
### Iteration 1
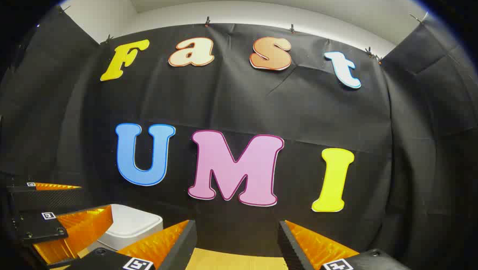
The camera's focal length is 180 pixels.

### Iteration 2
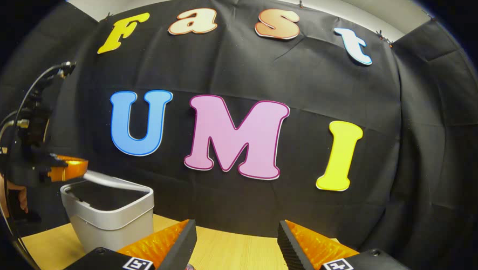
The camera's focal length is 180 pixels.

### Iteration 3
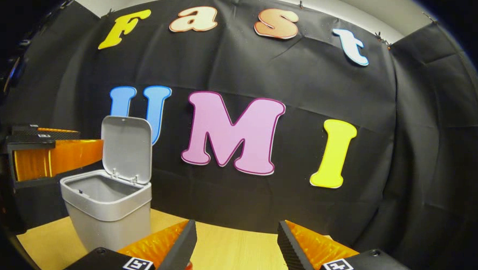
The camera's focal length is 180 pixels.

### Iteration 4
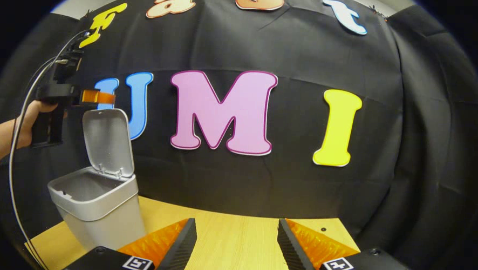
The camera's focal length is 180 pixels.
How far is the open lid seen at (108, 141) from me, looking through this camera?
Approximately 35 centimetres.
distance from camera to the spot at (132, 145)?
It's 59 centimetres away.
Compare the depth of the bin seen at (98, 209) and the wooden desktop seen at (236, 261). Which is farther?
I think the wooden desktop.
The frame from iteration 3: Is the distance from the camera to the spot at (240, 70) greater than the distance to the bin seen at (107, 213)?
yes
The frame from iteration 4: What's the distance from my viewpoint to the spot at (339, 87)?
Its depth is about 50 centimetres.
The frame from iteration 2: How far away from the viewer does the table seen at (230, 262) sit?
Estimated at 42 centimetres.
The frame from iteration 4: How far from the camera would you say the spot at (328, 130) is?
About 53 centimetres.
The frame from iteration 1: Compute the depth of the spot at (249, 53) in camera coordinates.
Its depth is about 75 centimetres.
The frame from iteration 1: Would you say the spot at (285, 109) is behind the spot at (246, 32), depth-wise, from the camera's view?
no
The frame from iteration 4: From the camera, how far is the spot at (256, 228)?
The camera is 56 centimetres from the spot at (256, 228).
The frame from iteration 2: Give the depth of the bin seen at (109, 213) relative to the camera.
About 22 centimetres from the camera.
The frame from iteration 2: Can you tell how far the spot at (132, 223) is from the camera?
I'd say 27 centimetres.
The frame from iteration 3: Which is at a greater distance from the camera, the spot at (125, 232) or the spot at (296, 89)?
That's the spot at (296, 89).
